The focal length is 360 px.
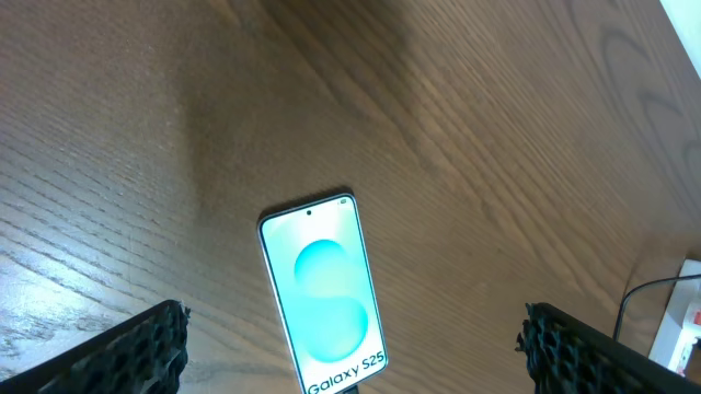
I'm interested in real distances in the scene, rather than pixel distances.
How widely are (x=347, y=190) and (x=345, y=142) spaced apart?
3.5 cm

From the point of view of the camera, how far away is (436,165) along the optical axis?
29.5cm

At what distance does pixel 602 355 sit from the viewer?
2.66 inches

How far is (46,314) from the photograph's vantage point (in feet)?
0.61

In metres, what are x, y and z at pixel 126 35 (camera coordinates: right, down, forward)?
(-0.123, -0.088, 0.191)

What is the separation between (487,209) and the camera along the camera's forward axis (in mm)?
327

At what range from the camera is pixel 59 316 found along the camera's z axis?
189 mm

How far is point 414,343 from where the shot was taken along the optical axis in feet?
0.99

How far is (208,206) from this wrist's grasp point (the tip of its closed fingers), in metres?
0.15

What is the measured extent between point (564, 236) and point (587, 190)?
0.06 meters

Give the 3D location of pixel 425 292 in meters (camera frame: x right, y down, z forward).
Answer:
(0.061, 0.081, 0.303)

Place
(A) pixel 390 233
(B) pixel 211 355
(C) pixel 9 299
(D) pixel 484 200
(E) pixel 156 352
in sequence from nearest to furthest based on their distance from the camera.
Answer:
(E) pixel 156 352
(C) pixel 9 299
(B) pixel 211 355
(A) pixel 390 233
(D) pixel 484 200

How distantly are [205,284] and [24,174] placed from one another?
0.353 feet

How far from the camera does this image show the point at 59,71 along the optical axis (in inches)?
7.07

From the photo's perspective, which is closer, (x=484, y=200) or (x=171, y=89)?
(x=171, y=89)

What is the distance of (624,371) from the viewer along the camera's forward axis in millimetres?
62

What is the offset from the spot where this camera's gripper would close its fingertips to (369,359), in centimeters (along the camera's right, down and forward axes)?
(1.3, 9.0, 17.7)

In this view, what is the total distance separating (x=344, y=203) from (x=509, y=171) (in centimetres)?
17.8

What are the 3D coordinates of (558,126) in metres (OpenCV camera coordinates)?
(0.209, -0.073, 0.361)

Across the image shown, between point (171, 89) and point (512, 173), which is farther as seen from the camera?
point (512, 173)

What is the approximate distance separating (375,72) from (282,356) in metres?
0.21

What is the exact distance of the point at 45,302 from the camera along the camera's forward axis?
0.19m

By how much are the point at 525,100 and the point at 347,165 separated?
0.20 meters

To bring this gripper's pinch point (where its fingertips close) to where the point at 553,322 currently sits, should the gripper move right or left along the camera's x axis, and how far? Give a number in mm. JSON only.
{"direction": "right", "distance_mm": 48}

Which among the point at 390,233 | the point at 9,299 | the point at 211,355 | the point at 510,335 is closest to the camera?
the point at 9,299

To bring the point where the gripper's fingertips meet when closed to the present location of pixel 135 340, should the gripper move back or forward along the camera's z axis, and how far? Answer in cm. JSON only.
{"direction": "back", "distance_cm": 1.8}

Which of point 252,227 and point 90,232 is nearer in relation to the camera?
point 90,232
